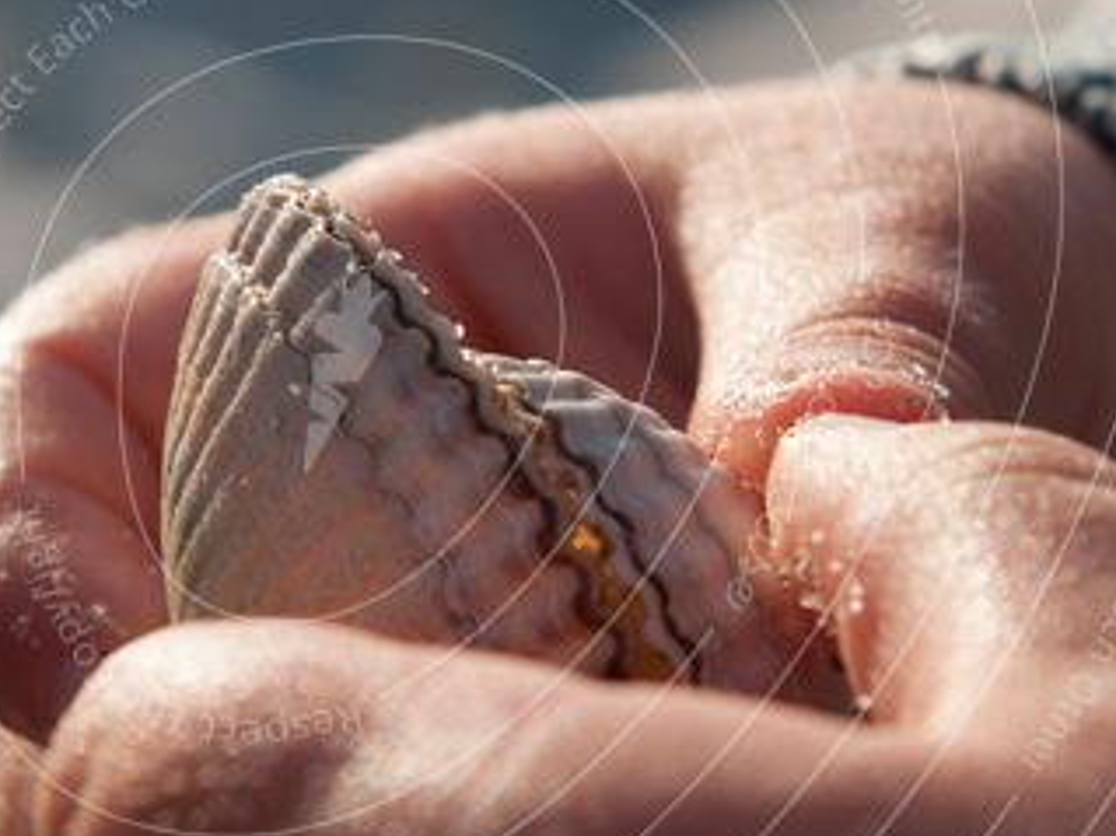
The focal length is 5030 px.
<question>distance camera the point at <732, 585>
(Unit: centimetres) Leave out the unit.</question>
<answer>24.0</answer>
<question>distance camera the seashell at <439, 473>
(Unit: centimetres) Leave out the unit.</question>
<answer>23.4</answer>
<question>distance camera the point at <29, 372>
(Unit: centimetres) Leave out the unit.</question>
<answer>26.1</answer>
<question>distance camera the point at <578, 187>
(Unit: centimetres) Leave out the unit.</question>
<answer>27.7</answer>
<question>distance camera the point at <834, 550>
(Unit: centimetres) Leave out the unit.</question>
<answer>23.6</answer>
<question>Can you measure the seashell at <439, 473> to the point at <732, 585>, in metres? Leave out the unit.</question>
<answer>0.016</answer>
